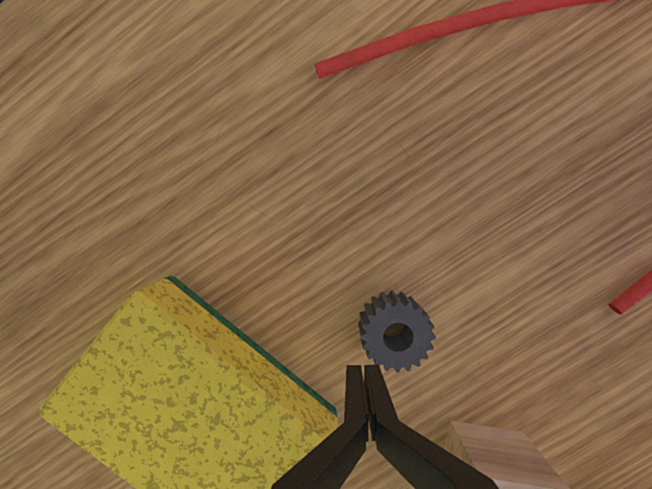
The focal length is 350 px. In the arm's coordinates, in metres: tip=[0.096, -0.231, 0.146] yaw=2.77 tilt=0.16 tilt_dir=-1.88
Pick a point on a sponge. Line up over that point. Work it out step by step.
Sponge: pixel (186, 398)
Going straight down, the gripper lands at: (353, 325)
Gap right in the image ≈ -0.071 m
Gap up in the image ≈ -0.018 m
Image right, in the arm's axes = (cos(yaw), sin(yaw)) = (cos(2.77), sin(2.77)) = (-0.932, 0.363)
Image up, in the arm's axes = (-sin(yaw), cos(yaw)) = (-0.363, -0.932)
Move = gap right * image right + gap up * image up = -0.071 * (-0.932, 0.363) + (-0.018) * (-0.363, -0.932) = (0.073, -0.009) m
Target = tip + move = (0.096, -0.231) + (0.073, -0.009) = (0.169, -0.240) m
Distance to move = sqrt(0.073^2 + (-0.009)^2) = 0.074 m
Lined up before moving (within 0.02 m)? 0.074 >= 0.02, so no
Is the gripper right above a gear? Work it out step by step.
Gear: pixel (402, 342)
Going straight down, the gripper lands at: (353, 325)
Gap right in the image ≈ 0.022 m
Gap up in the image ≈ -0.005 m
Image right, in the arm's axes = (cos(yaw), sin(yaw)) = (cos(2.77), sin(2.77)) = (-0.932, 0.363)
Image up, in the arm's axes = (-sin(yaw), cos(yaw)) = (-0.363, -0.932)
Move = gap right * image right + gap up * image up = 0.022 * (-0.932, 0.363) + (-0.005) * (-0.363, -0.932) = (-0.019, 0.013) m
Target = tip + move = (0.096, -0.231) + (-0.019, 0.013) = (0.077, -0.218) m
Distance to move = sqrt((-0.019)^2 + 0.013^2) = 0.023 m
Lined up (within 0.02 m)? 0.023 >= 0.02, so no
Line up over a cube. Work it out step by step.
Cube: pixel (502, 456)
Going straight down, the gripper lands at: (353, 325)
Gap right in the image ≈ 0.064 m
Gap up in the image ≈ -0.054 m
Image right, in the arm's axes = (cos(yaw), sin(yaw)) = (cos(2.77), sin(2.77)) = (-0.932, 0.363)
Image up, in the arm's axes = (-sin(yaw), cos(yaw)) = (-0.363, -0.932)
Move = gap right * image right + gap up * image up = 0.064 * (-0.932, 0.363) + (-0.054) * (-0.363, -0.932) = (-0.040, 0.074) m
Target = tip + move = (0.096, -0.231) + (-0.040, 0.074) = (0.056, -0.157) m
Distance to move = sqrt((-0.040)^2 + 0.074^2) = 0.084 m
Lined up before moving (within 0.02 m)? 0.084 >= 0.02, so no
